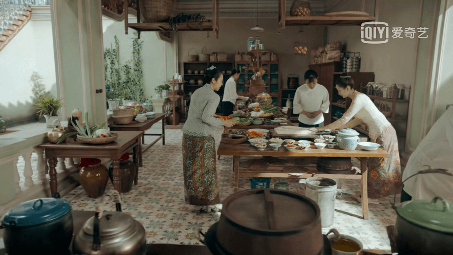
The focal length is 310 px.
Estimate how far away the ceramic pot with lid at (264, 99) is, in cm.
652.3
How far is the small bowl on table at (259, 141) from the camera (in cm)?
377.1
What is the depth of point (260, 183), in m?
4.160
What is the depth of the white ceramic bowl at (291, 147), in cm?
363.5
